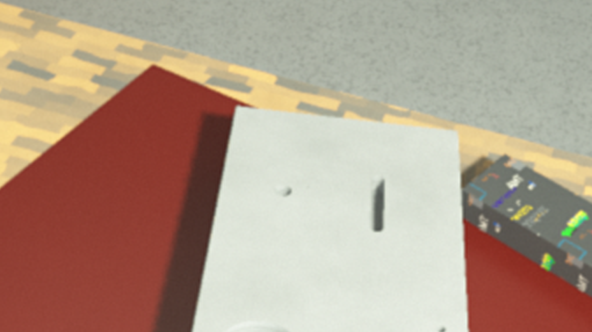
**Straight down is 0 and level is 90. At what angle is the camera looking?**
49 deg

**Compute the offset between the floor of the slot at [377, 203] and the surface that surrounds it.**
0.009 metres

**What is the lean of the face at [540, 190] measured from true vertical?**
90 deg

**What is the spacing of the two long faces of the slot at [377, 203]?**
0.007 metres

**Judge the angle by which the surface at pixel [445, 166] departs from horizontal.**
0 deg

